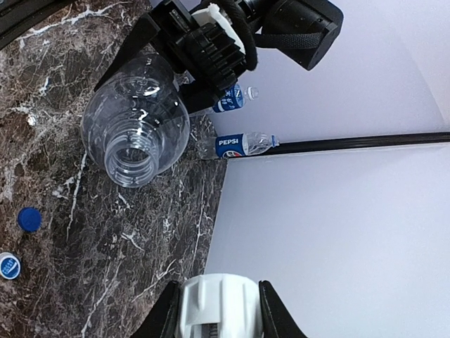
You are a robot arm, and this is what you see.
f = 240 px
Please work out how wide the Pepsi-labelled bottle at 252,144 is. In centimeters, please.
5.8 cm
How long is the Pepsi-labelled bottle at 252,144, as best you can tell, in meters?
0.228 m
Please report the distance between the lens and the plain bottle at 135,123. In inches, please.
4.7 in
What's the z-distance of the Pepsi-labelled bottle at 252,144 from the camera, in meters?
0.615 m
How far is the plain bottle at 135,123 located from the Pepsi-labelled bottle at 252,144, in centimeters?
51.5 cm
